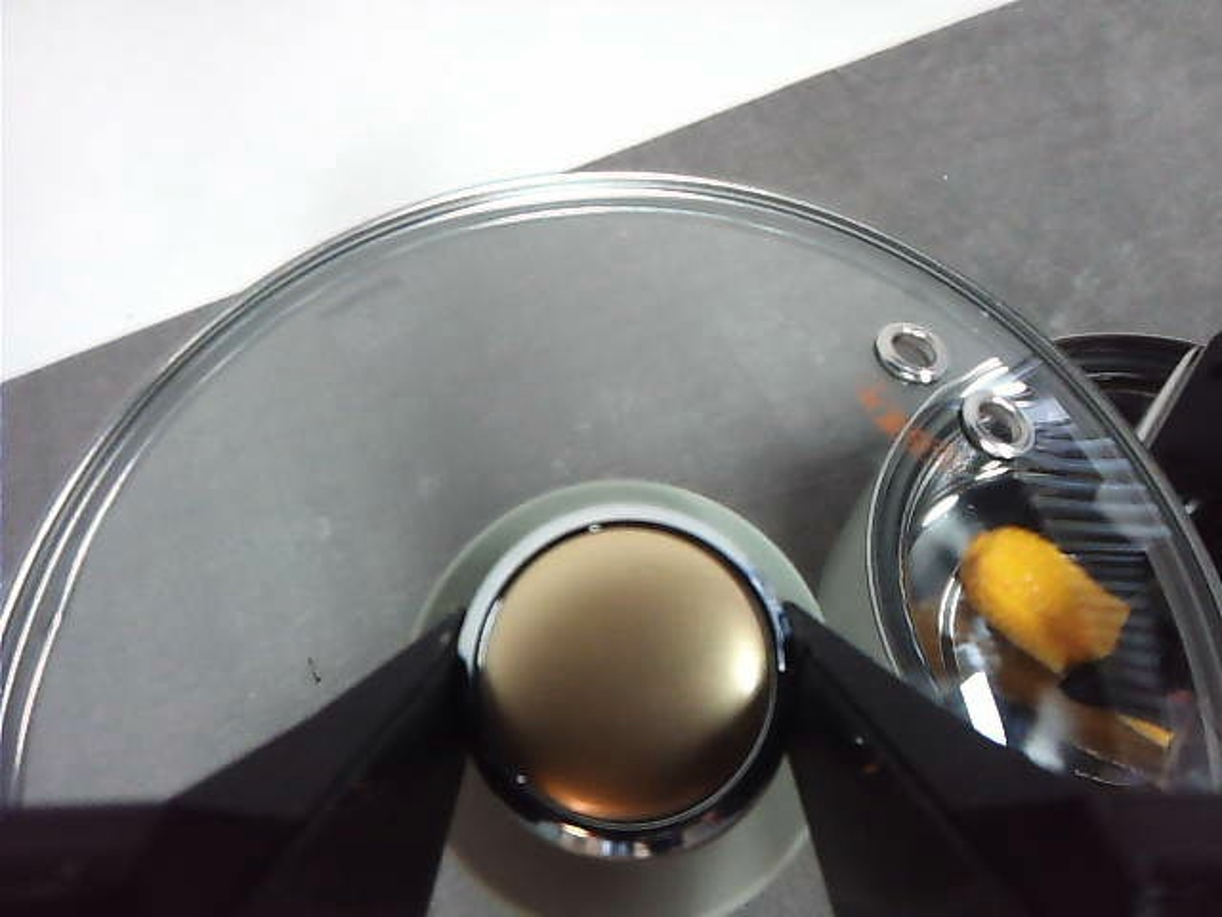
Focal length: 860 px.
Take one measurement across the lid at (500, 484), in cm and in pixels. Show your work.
Physical span ≈ 21.7 cm
Opposite edges: (64, 493), (1154, 473)
Span in the image = √((1154 − 64)² + (493 − 473)²) = 1090 px
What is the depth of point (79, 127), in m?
0.461
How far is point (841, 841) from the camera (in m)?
0.100
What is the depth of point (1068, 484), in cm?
19.7
